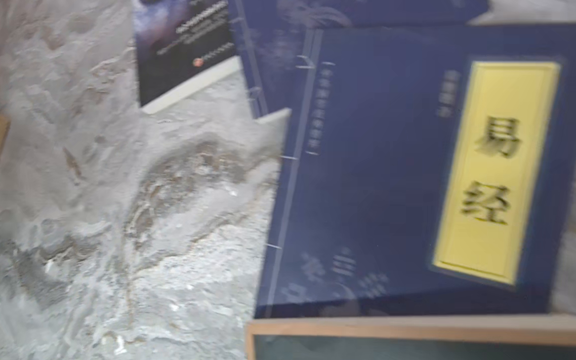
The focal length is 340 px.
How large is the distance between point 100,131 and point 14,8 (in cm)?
28.0

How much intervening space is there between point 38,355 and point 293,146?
0.296 m

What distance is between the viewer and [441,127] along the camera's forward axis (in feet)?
0.604

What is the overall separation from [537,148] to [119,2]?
1.186 feet

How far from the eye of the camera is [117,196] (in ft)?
0.923

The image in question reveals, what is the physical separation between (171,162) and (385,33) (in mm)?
171

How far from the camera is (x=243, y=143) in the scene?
0.246 m

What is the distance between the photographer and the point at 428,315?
0.561 feet

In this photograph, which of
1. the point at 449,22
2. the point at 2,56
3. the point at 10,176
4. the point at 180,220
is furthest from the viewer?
the point at 2,56

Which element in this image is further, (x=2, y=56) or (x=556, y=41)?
(x=2, y=56)

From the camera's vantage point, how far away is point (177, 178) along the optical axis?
0.261m

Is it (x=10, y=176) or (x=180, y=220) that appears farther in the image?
(x=10, y=176)

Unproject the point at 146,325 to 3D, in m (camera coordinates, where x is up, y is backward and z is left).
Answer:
(-0.104, -0.240, 0.110)

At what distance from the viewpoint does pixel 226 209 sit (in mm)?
238

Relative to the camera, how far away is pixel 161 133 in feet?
0.912

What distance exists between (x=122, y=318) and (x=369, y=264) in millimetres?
197

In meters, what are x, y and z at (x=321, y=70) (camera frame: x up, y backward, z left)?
(0.059, -0.211, -0.017)

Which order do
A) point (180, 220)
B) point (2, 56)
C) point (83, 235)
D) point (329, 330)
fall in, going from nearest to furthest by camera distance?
1. point (329, 330)
2. point (180, 220)
3. point (83, 235)
4. point (2, 56)

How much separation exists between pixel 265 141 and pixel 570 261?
0.169 meters

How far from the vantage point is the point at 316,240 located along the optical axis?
7.73 inches

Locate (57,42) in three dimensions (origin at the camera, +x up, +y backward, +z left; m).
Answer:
(0.146, -0.370, 0.264)

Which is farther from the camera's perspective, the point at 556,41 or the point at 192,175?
the point at 192,175

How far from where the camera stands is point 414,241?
0.180m
